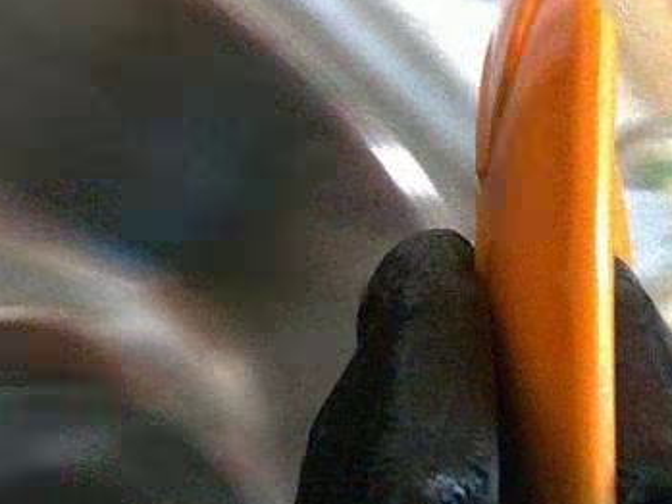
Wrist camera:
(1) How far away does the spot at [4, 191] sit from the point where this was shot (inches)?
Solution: ~13 in.
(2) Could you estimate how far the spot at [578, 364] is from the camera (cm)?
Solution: ~6 cm.
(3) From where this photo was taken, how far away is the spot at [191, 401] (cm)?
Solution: ~38 cm.
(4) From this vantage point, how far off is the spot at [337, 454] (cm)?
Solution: ~6 cm.
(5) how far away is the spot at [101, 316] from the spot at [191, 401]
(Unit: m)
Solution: ~0.06 m.
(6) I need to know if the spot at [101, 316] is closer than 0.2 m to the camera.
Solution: No.
